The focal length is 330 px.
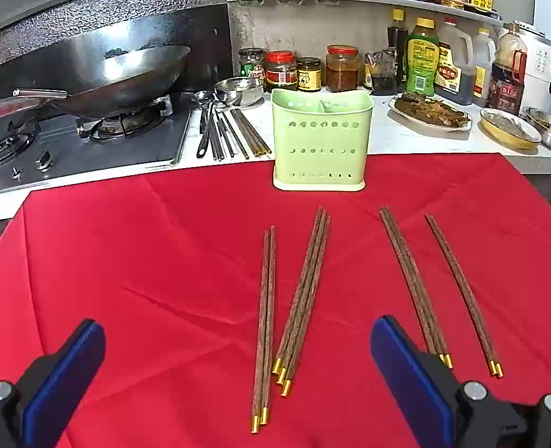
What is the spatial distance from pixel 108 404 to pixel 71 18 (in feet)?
3.139

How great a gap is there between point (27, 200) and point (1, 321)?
0.973 feet

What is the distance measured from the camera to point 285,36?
81.4 cm

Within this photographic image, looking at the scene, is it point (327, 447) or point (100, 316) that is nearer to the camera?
point (327, 447)

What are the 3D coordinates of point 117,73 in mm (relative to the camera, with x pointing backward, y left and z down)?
(-736, 406, -406)

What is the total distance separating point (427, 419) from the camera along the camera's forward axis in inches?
2.76

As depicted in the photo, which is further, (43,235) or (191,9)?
(191,9)

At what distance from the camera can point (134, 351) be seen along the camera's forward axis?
0.295 m

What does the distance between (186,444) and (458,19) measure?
1158 millimetres

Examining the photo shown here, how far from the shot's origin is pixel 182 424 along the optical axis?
0.242 metres

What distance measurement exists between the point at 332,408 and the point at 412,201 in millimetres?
336

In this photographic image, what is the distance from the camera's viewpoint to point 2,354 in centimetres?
26.7

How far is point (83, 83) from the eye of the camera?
697mm

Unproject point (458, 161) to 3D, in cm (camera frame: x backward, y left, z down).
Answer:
(-57.4, -36.5, -12.3)

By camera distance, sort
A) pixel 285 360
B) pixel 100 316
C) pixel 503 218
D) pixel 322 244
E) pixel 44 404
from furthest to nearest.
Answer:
1. pixel 503 218
2. pixel 322 244
3. pixel 100 316
4. pixel 285 360
5. pixel 44 404

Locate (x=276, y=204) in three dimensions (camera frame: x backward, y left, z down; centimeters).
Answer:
(-47.4, -0.1, -2.8)

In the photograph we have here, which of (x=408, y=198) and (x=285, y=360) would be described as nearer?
(x=285, y=360)

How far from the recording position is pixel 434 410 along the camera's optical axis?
0.225 ft

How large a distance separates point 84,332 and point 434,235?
17.11 inches

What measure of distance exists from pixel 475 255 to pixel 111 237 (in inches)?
20.01

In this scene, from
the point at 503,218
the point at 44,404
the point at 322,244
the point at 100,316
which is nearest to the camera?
the point at 44,404

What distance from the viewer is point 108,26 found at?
0.708 m

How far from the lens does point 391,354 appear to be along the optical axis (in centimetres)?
10.1
